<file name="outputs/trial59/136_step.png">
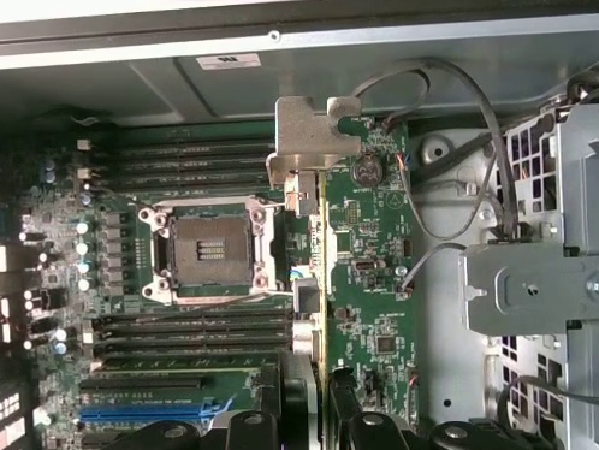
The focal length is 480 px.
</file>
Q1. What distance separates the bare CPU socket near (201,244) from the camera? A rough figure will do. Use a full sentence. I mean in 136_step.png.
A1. The distance from the camera to the bare CPU socket near (201,244) is 13 in.

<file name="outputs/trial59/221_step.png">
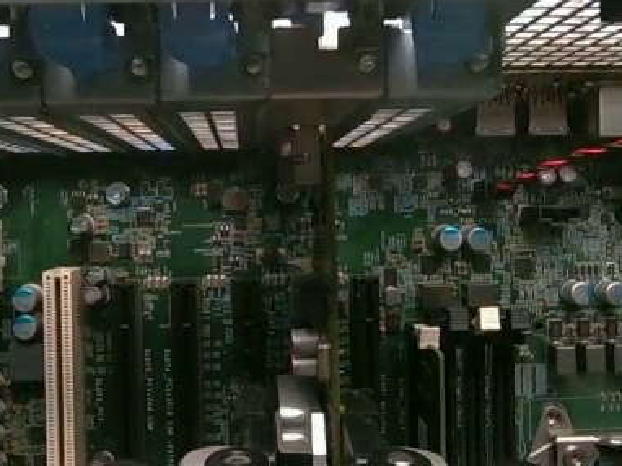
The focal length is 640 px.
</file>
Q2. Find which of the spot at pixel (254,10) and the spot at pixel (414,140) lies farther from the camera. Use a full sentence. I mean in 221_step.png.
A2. Depth comparison of the spot at pixel (254,10) and the spot at pixel (414,140): the farther is the spot at pixel (414,140).

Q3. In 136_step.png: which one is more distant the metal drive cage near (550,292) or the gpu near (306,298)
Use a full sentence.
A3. Measured from the camera, the farther of the metal drive cage near (550,292) and the gpu near (306,298) is the metal drive cage.

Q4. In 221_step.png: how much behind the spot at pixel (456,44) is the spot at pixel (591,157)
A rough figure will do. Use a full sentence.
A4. The depth of the spot at pixel (591,157) minus the depth of the spot at pixel (456,44) comes out to 5 in.

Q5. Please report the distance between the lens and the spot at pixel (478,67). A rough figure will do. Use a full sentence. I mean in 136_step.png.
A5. The range from the camera to the spot at pixel (478,67) is 10 in.

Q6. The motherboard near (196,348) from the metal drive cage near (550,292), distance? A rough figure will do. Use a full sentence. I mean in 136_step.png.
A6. The distance of the motherboard near (196,348) from the metal drive cage near (550,292) is about 9 in.

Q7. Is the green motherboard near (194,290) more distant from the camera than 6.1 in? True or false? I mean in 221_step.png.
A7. true

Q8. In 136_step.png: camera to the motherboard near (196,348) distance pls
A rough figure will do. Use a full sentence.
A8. The estimated depth of the motherboard near (196,348) from the camera is 13 in.

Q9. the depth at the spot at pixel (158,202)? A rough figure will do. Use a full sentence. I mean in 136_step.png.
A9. The depth of the spot at pixel (158,202) is 13 in.

